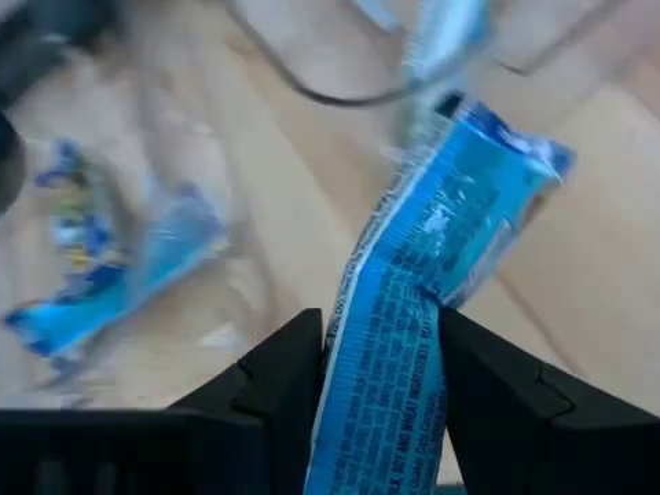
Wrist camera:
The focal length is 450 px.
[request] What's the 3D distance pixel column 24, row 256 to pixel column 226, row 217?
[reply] Approximately 15 centimeters.
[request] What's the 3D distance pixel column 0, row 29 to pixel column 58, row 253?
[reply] Approximately 19 centimeters.
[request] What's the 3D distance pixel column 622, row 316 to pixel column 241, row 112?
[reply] Approximately 22 centimeters.
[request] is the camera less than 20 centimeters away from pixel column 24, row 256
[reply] No.
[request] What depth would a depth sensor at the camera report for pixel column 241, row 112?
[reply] Approximately 26 centimeters.
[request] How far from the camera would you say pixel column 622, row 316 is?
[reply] Approximately 17 centimeters.
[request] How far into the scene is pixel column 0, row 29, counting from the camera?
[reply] Approximately 34 centimeters.
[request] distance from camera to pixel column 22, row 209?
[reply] Approximately 31 centimeters.
